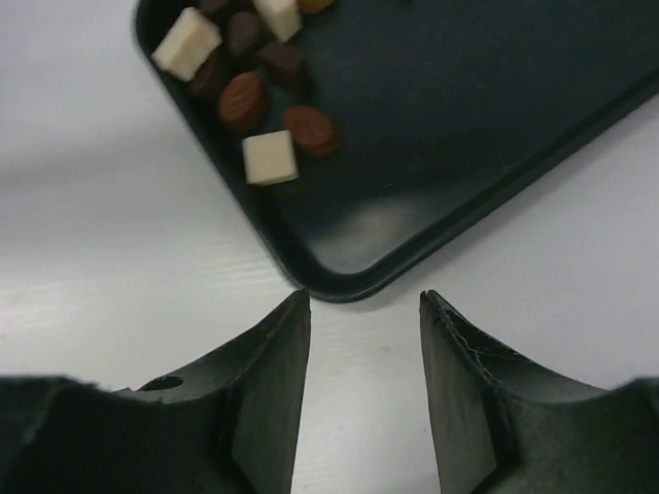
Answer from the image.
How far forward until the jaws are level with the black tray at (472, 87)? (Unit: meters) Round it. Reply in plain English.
Moving straight along its axis, the tool tip reaches the level of the black tray at (472, 87) after 0.15 meters.
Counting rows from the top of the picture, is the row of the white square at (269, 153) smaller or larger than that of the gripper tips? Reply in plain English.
The row number is smaller for the white square at (269, 153).
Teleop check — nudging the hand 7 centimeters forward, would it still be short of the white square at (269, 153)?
yes
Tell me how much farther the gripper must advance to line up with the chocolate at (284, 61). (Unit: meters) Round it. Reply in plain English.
The remaining forward travel before the fingers are even with the chocolate at (284, 61) is 0.16 meters.
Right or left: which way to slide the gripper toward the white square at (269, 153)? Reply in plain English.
From the hand's current position, the white square at (269, 153) is to the left.
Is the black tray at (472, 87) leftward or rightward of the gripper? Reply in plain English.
Horizontally, the black tray at (472, 87) is offset from the gripper to the right.
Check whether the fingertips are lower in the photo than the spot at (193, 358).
No.
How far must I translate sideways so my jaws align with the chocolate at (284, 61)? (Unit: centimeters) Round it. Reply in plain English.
The left/right gap between the gripper fingers and the chocolate at (284, 61) measures 5 centimeters to the left.
